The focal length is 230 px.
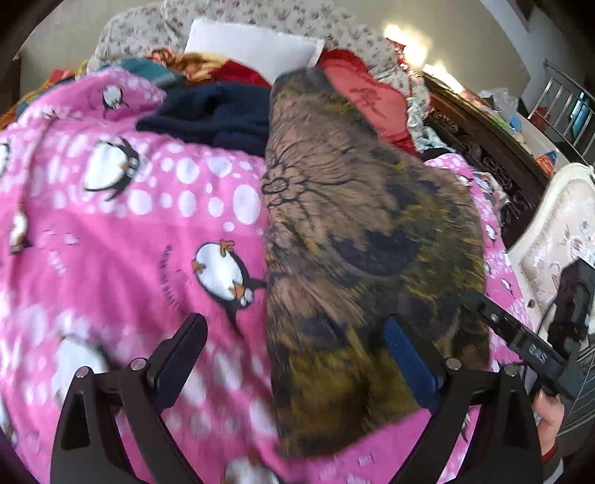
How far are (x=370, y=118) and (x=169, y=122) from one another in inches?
22.22

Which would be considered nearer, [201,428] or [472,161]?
[201,428]

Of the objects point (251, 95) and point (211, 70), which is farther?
point (211, 70)

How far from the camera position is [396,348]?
0.301 feet

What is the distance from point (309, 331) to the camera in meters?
0.103

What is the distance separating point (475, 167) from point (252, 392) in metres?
1.070

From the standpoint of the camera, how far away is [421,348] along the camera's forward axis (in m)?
0.077

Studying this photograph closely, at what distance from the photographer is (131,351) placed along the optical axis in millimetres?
84

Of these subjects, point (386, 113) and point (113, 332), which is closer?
point (113, 332)

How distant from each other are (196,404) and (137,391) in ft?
0.180

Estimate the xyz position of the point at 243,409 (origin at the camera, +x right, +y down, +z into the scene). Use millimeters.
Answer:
(-28, 86, 99)

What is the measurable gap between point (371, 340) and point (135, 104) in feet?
1.271

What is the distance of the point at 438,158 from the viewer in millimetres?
445

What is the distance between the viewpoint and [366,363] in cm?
10.3

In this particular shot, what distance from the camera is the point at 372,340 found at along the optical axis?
10.7cm

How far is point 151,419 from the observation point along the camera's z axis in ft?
0.124

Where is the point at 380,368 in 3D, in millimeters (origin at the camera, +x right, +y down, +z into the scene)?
(45, 63, 104)
